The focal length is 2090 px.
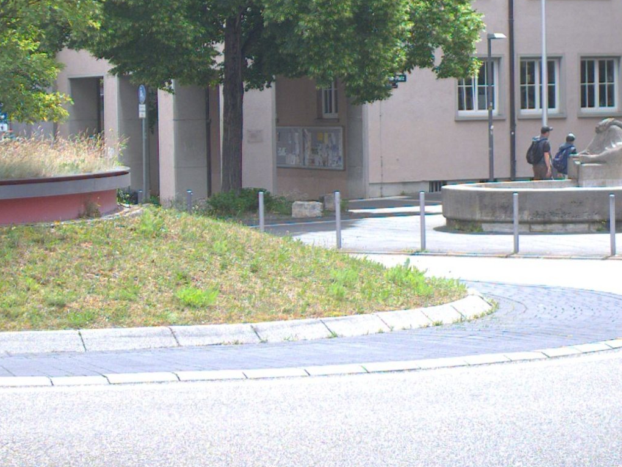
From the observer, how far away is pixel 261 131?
5227 centimetres

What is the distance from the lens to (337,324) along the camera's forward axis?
17.5m

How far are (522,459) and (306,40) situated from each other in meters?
32.1

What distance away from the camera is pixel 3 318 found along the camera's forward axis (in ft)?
54.1

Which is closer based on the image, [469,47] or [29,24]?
[29,24]

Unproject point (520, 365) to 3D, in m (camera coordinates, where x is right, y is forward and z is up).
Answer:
(1.59, 15.85, -0.99)

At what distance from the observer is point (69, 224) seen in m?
19.3

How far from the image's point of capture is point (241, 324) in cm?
1715

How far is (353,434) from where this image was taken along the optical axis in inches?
455

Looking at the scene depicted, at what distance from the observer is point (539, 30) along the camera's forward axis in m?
55.7

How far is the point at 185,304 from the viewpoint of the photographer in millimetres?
17461

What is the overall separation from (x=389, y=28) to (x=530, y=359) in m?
28.9

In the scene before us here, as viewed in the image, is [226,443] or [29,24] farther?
[29,24]

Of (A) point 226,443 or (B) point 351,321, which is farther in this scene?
(B) point 351,321

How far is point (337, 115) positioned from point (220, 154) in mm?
3373

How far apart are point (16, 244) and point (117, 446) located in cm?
725

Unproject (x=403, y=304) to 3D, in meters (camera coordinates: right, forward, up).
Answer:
(0.84, 18.94, -0.63)

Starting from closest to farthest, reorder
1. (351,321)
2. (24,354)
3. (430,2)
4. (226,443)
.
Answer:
(226,443) < (24,354) < (351,321) < (430,2)

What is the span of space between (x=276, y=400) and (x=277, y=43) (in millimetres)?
32285

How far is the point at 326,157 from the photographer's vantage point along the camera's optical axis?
57.6 meters

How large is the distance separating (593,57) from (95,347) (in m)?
41.9

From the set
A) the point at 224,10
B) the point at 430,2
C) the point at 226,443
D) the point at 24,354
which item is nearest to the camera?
the point at 226,443

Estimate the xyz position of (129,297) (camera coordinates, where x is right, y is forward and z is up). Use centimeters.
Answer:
(-150, 1730, -53)
